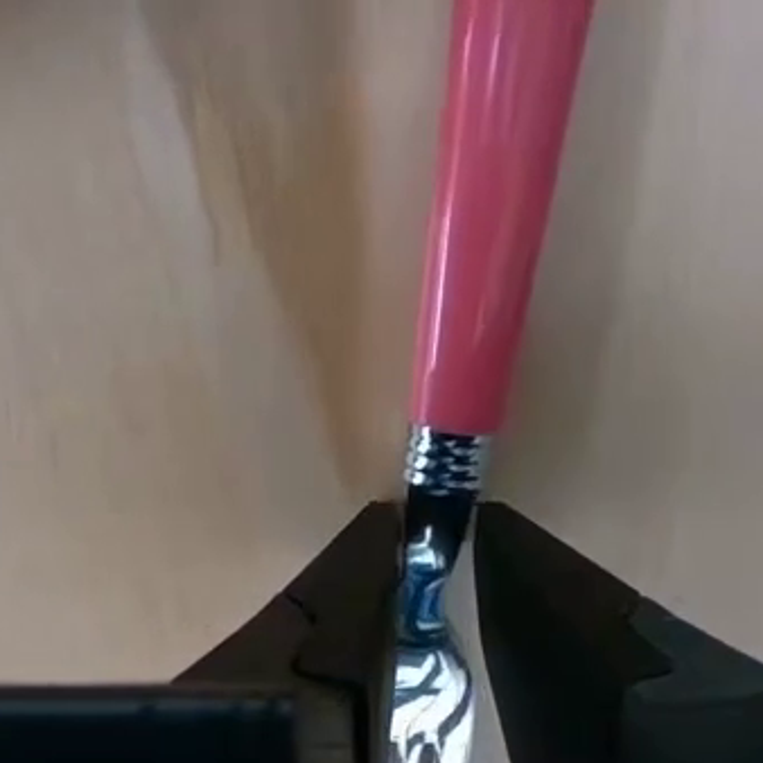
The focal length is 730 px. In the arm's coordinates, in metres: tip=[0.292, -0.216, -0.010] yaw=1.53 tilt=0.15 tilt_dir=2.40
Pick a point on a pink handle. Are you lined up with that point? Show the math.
Pink handle: at (495, 226)
Where the gripper would land: (449, 540)
Offset right in the picture ~ 0.003 m
Offset up in the picture ~ 0.045 m
Picture right, in the arm's axes = (cos(yaw), sin(yaw)) = (cos(1.53), sin(1.53)) = (0.041, 0.999)
Picture up, in the arm's axes = (-sin(yaw), cos(yaw)) = (-0.999, 0.041)
Move = offset right * picture right + offset up * picture up = 0.003 * (0.041, 0.999) + 0.045 * (-0.999, 0.041) = (-0.045, 0.005) m
Goal = tip + move = (0.292, -0.216) + (-0.045, 0.005) = (0.247, -0.211) m
Distance to move = sqrt((-0.045)**2 + 0.005**2) = 0.045 m
Lined up (within 0.02 m)? 0.045 >= 0.02, so no
